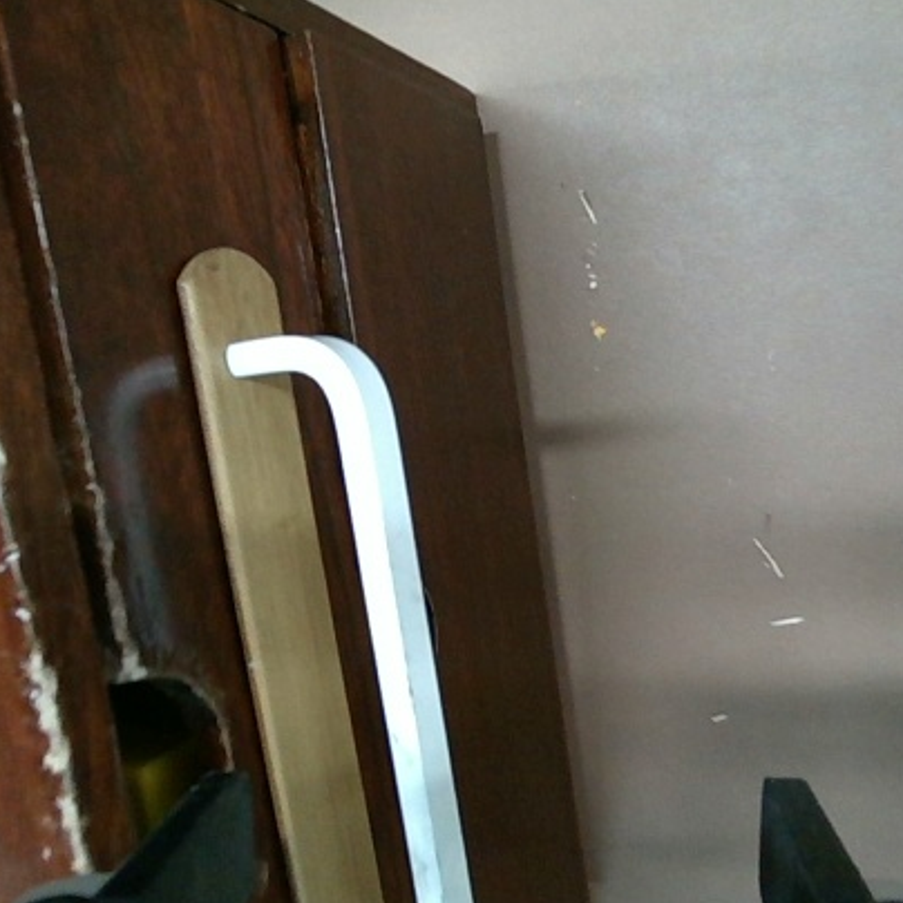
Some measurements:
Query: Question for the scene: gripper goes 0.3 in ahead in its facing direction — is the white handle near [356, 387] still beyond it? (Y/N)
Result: Y
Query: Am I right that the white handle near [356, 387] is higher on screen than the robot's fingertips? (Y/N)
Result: Y.
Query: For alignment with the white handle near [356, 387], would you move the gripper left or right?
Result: For the white handle near [356, 387], it's left.
